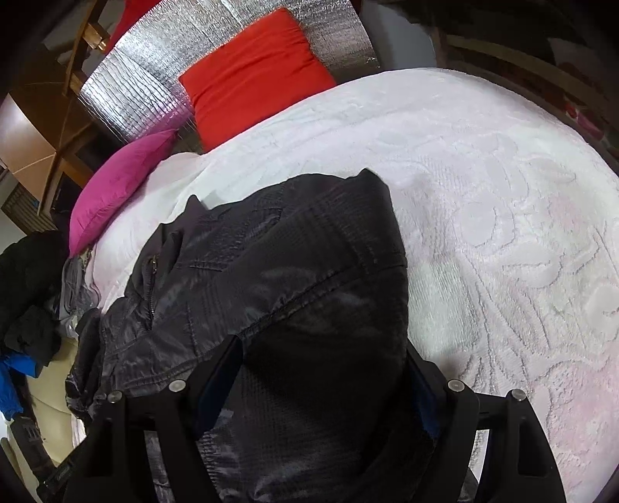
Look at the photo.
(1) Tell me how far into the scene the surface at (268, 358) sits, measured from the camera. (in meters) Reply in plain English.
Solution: Along the camera's viewing axis, the surface at (268, 358) is 0.114 m out.
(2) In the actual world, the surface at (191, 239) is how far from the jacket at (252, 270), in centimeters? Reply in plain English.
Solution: In the real scene, the surface at (191, 239) and the jacket at (252, 270) are separated by 14.4 cm, point to point.
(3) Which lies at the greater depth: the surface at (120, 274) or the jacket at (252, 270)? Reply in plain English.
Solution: When the surface at (120, 274) and the jacket at (252, 270) are compared by camera distance, the farther is the surface at (120, 274).
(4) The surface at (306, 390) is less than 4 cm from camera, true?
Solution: no
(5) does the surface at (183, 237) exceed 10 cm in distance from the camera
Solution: yes
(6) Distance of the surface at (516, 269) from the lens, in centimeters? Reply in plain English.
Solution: The estimated depth of the surface at (516, 269) from the camera is 10.3 cm.
